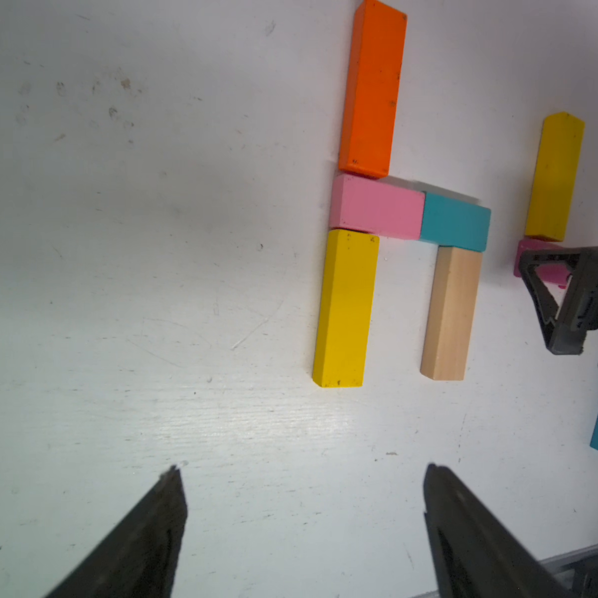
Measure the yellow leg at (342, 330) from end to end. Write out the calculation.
Actual span: about 8.9 cm
Edge pixels: (336, 387), (354, 231)
Apparent span = sqrt((354 - 336)^2 + (387 - 231)^2) = 157 px
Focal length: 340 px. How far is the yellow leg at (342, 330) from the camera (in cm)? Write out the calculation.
Depth = focal length * actual span / apparent span = 340 * 8.9 / 157 = 19.3 cm
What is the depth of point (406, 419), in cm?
24.6
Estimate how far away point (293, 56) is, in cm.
18.6
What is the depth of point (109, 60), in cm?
15.5
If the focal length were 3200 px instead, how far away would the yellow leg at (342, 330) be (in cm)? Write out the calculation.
Depth = focal length * actual span / apparent span = 3200 * 8.9 / 157 = 181.4 cm
